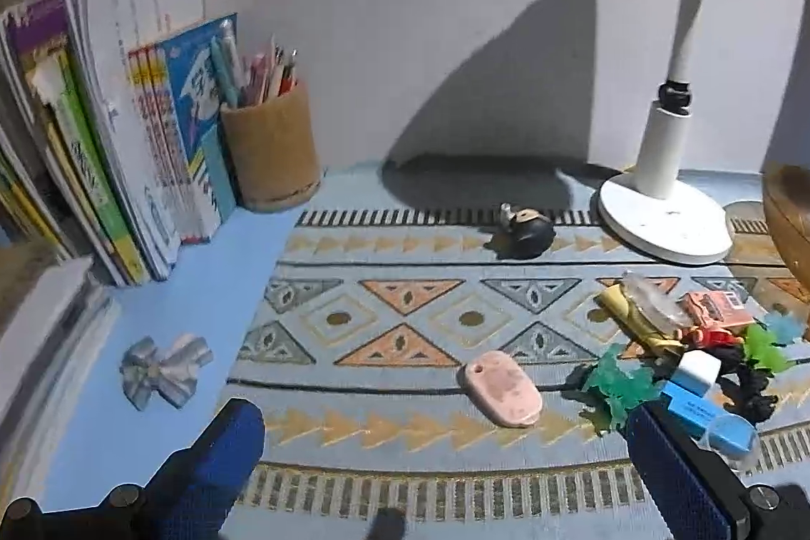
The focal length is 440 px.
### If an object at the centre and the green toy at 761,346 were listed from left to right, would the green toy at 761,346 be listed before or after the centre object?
After.

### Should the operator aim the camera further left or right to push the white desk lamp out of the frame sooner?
Left.

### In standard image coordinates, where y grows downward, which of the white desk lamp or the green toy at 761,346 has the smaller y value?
The white desk lamp.

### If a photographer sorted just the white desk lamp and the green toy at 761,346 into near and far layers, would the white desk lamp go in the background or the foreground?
The background.

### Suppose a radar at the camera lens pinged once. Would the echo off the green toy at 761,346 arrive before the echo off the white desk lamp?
Yes.

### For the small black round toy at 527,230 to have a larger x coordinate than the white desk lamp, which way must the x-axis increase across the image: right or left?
Left.

